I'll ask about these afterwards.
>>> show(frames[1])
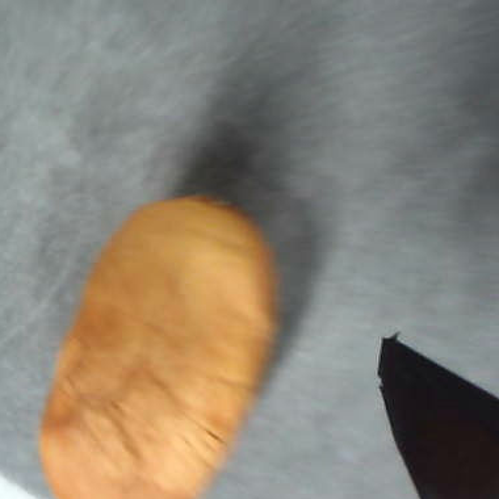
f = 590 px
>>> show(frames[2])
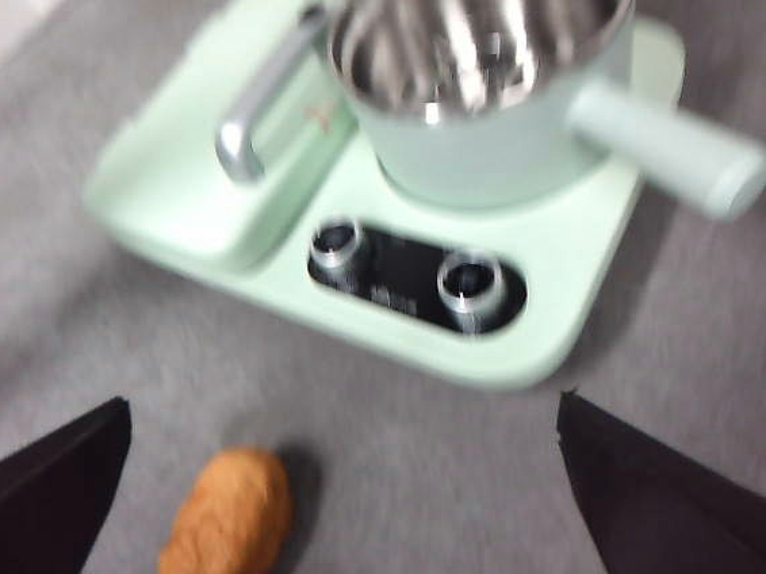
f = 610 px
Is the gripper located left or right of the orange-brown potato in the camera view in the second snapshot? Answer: right
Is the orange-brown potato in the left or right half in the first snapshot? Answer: left
